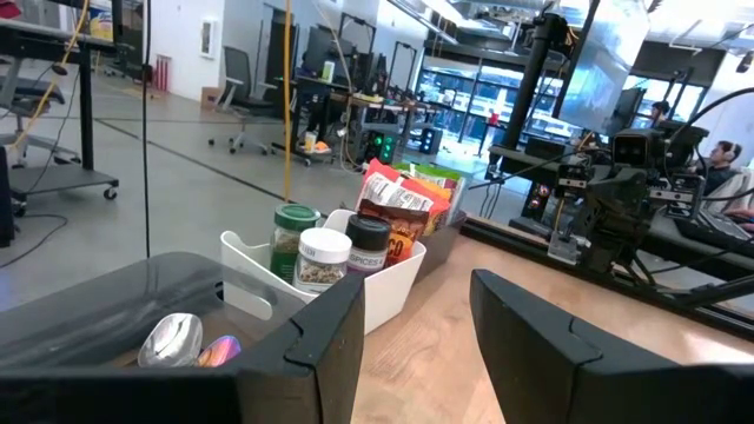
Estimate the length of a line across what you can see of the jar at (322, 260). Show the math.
Physical span ≈ 4.0 cm
Endpoints: (298, 257), (346, 264)
Span in pixels = √((346 − 298)² + (264 − 257)²) = 49 px
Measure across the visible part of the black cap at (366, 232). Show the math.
Physical span ≈ 4.2 cm
Endpoints: (346, 228), (389, 237)
Span in pixels = √((389 − 346)² + (237 − 228)²) = 44 px
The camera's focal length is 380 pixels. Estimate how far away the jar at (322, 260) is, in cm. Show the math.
Distance = focal length × physical span ÷ span in pixels = 380 × 4.0 ÷ 49 = 31.0 cm
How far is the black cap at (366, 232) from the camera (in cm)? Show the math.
Distance = focal length × physical span ÷ span in pixels = 380 × 4.2 ÷ 44 = 36.3 cm
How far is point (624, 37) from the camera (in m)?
1.178
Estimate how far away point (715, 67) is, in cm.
427.4
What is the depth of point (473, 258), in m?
0.661
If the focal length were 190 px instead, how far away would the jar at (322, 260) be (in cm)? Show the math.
Distance = focal length × physical span ÷ span in pixels = 190 × 4.0 ÷ 49 = 15.5 cm
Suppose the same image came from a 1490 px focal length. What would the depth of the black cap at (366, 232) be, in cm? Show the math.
Distance = focal length × physical span ÷ span in pixels = 1490 × 4.2 ÷ 44 = 142.2 cm
